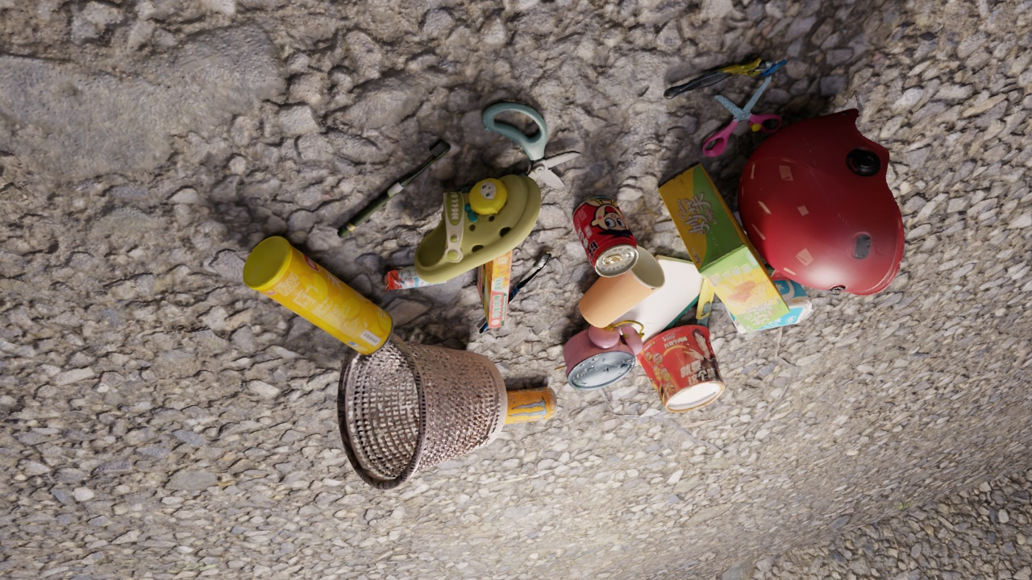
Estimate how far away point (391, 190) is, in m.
0.88
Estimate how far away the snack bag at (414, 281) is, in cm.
100.3
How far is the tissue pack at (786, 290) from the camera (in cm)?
120.0
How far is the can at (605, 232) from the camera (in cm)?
98.2
